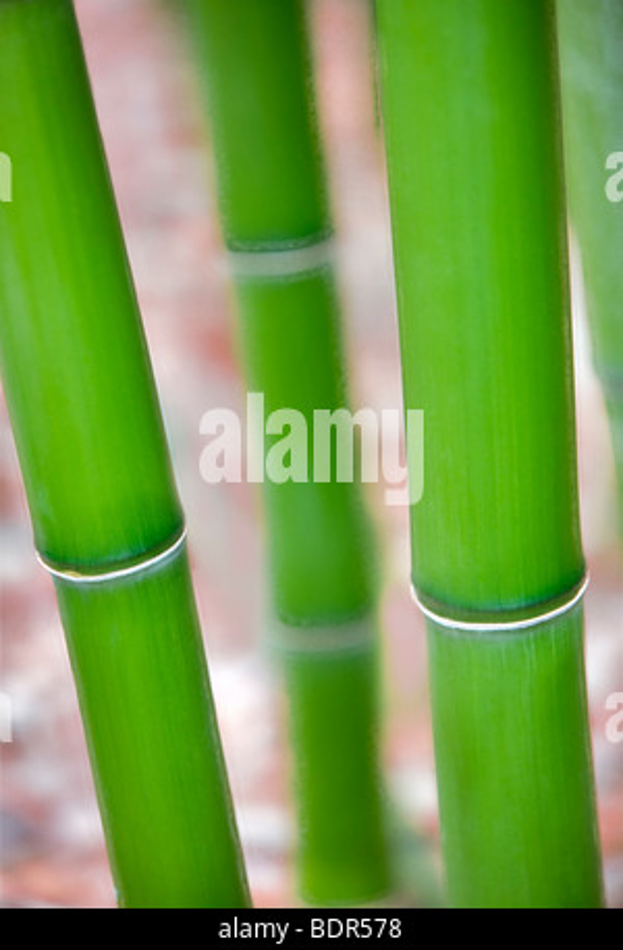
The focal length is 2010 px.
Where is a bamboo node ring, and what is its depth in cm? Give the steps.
Position in the image: (507, 624)
Opposite edges: (428, 618), (576, 605)
Size in the image = sqrt((576 - 428)**2 + (618 - 605)**2) = 149 px
Real size ~ 3.9 cm
Depth = focal length * real size / size in the image = 2010 * 3.9 / 149 = 52.6 cm
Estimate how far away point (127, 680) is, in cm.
57.7
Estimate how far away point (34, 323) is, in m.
0.531
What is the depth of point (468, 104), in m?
0.475
